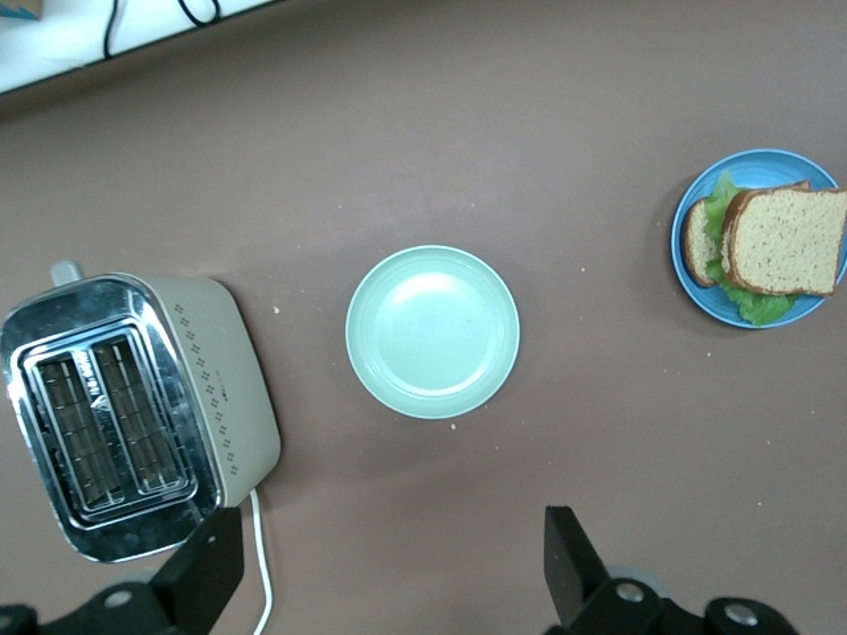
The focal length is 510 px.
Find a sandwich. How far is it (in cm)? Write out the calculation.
Position in the image: (786, 238)
Edge pixels: (755, 323), (768, 188)
Apparent size = √((768 − 755)² + (323 − 188)²) = 136 px
True size ≈ 14.8 cm
Distance = focal length × true size ÷ apparent size = 510 × 14.8 ÷ 136 = 55.5 cm
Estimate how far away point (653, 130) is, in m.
0.587
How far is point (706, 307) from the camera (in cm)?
57.8
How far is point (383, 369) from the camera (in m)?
0.605
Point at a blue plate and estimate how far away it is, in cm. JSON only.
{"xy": [761, 160], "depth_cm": 57.7}
